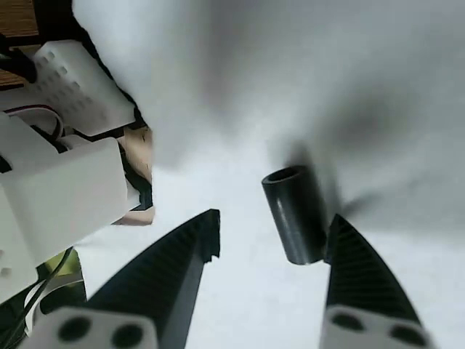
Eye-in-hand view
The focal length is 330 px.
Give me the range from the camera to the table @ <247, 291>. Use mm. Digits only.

177

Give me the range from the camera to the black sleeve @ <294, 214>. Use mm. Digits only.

128

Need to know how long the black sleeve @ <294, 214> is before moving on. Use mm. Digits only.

39

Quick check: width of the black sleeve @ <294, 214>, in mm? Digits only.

20

